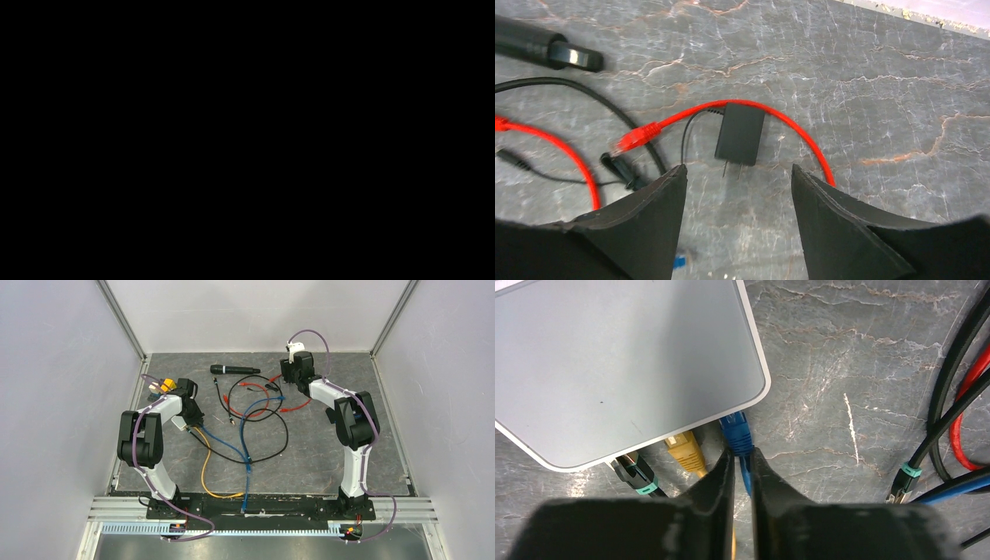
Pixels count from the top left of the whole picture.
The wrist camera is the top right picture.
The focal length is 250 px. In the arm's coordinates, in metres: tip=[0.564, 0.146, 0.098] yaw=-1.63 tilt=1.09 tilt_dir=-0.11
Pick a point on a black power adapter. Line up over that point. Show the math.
Black power adapter: at (740, 133)
Where the gripper would land: (730, 177)
Offset right in the image ≈ 0.006 m
Offset up in the image ≈ 0.036 m
Image right, in the arm's axes = (cos(yaw), sin(yaw)) = (cos(-1.63), sin(-1.63)) = (-0.059, -0.998)
Image up, in the arm's axes = (-sin(yaw), cos(yaw)) = (0.998, -0.059)
Move = offset right × image right + offset up × image up = 0.006 × (-0.059, -0.998) + 0.036 × (0.998, -0.059) = (0.036, -0.008) m
Target = tip + move = (0.564, 0.146) + (0.036, -0.008) = (0.600, 0.138) m
Distance to move = √(0.036² + (-0.008)²) = 0.037 m
Lined up to begin with (within 0.02 m)? 0.037 ≥ 0.02, so no
